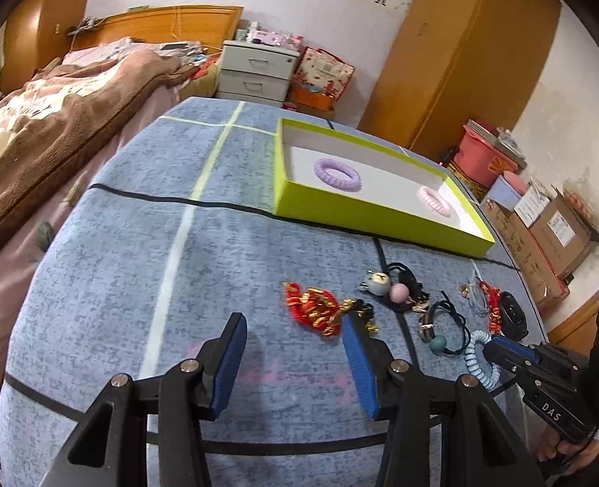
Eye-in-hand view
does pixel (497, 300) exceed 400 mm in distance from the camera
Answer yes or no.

No.

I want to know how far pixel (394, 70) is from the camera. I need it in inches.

Pixel (394, 70) sits 47.5 in from the camera.

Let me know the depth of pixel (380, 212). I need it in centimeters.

In this image, the depth of pixel (380, 212) is roughly 19.6 cm.

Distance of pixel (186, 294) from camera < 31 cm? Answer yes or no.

Yes.

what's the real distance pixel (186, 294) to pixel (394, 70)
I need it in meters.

Between pixel (186, 294) and pixel (394, 70), the distance is 1.711 m.

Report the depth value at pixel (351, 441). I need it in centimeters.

In camera coordinates, pixel (351, 441) has a depth of 9.5 cm.

